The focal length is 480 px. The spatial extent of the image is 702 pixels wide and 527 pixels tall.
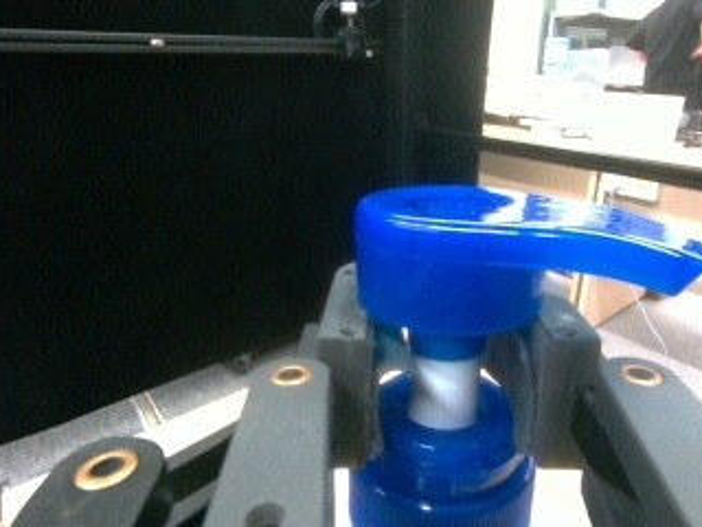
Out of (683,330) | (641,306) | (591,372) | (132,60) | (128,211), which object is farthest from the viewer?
(641,306)

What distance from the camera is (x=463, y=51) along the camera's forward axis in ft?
4.06

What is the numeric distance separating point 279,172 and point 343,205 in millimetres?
237

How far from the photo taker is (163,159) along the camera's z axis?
1.17m

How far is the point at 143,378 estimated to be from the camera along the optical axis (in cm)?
134.1

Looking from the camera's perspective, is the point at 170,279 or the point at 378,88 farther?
the point at 378,88

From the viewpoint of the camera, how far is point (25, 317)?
1132 mm

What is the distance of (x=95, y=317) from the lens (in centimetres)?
121.3

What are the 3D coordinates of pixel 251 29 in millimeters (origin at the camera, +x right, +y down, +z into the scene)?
(-241, -574, 1190)

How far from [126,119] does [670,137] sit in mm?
1532

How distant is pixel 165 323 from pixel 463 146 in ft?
3.11

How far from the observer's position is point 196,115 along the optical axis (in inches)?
46.47

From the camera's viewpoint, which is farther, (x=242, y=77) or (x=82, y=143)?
(x=242, y=77)

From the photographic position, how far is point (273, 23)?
1211mm

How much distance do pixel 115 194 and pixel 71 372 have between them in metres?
0.46

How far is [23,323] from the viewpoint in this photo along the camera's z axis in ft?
3.72

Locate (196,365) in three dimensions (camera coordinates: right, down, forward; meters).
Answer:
(-0.440, 0.293, 1.413)

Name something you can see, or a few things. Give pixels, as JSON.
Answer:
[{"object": "white stem", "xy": [444, 387]}]
